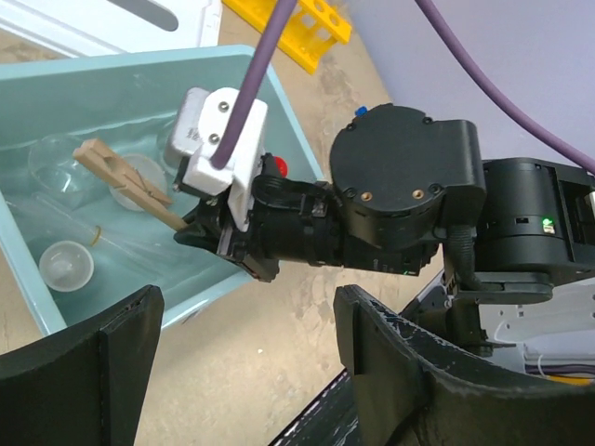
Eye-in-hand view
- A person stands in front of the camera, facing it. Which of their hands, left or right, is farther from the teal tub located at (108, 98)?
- left
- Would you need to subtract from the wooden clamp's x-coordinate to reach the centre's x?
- no
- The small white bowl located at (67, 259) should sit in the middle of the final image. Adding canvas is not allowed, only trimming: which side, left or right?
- right
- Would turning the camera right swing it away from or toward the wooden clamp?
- away from
